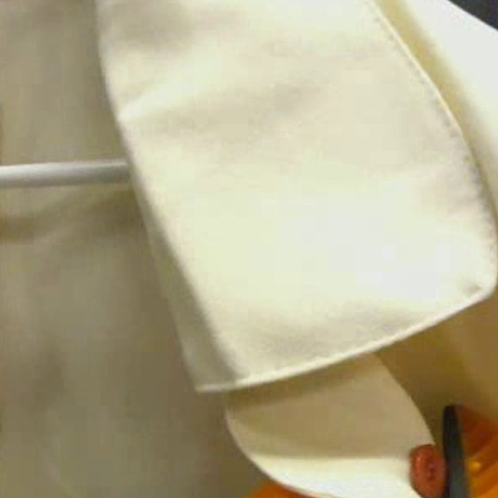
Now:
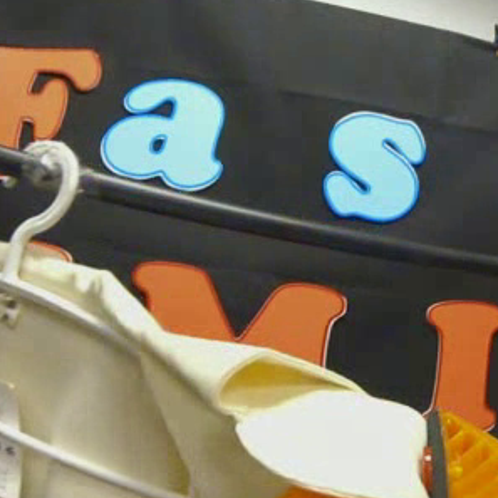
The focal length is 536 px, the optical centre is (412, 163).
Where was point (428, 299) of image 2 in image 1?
hidden
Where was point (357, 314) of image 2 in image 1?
hidden
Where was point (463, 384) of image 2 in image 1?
hidden
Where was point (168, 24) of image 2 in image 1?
out of view
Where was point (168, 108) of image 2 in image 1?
out of view
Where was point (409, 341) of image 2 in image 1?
hidden
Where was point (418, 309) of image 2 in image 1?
hidden
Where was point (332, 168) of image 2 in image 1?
out of view
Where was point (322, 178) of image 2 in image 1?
out of view
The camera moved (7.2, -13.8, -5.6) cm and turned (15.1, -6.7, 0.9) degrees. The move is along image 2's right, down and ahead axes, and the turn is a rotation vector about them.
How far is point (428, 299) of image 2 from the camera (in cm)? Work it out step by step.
Match in image 1: hidden, so can't triangulate
Depth ≈ 101.6 cm
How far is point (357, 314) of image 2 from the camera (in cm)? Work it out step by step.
Match in image 1: hidden, so can't triangulate
Depth ≈ 96.7 cm
